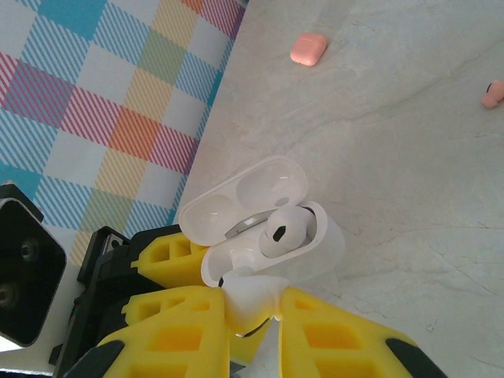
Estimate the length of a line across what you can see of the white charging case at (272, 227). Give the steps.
Actual span ≈ 5.6 cm
Opposite edges: (201, 265), (317, 204)
Span in the image = √((317 - 201)² + (265 - 204)²) = 131 px
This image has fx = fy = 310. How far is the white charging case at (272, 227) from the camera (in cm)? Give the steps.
Depth = focal length · actual span / span in the image = 310 · 5.6 / 131 = 13.3 cm
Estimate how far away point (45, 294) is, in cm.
11.9
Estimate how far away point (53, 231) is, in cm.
57.4
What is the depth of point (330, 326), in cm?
7.0
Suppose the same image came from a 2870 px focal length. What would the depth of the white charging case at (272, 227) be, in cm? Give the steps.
Depth = focal length · actual span / span in the image = 2870 · 5.6 / 131 = 122.7 cm
